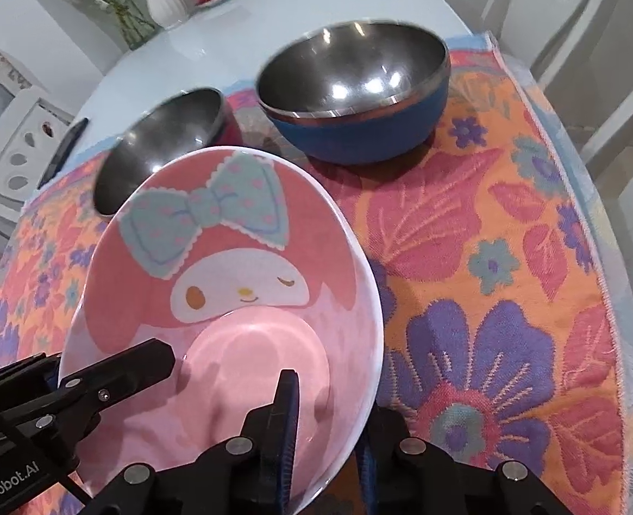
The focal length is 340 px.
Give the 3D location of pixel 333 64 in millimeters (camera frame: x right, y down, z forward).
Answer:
(12, -141, 216)

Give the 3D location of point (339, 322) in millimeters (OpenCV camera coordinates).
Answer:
(9, 25, 127)

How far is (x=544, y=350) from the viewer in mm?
126

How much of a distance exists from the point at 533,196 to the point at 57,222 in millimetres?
497

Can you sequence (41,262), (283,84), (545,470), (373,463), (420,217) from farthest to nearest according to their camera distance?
(41,262) → (283,84) → (420,217) → (545,470) → (373,463)

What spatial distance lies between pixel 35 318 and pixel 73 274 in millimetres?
88

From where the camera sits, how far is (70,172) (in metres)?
0.404

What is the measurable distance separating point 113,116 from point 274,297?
1.709ft

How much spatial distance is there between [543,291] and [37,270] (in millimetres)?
501

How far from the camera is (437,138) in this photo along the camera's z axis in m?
0.206

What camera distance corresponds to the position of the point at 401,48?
18.8 centimetres

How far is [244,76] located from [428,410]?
0.376 metres

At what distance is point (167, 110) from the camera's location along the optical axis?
23.3 centimetres

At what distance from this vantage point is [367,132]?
16.4cm

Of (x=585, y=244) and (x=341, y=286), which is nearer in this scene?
(x=341, y=286)

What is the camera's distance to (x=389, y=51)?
19.5 cm

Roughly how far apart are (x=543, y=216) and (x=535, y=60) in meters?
0.513

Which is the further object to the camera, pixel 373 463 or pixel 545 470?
pixel 545 470

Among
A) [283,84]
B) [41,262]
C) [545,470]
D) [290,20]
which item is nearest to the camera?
[545,470]

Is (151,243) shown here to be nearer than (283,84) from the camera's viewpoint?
Yes

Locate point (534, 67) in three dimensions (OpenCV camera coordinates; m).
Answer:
(0.391, -0.361, 0.443)

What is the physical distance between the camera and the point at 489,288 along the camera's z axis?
5.90 inches

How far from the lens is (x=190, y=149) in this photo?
0.793ft
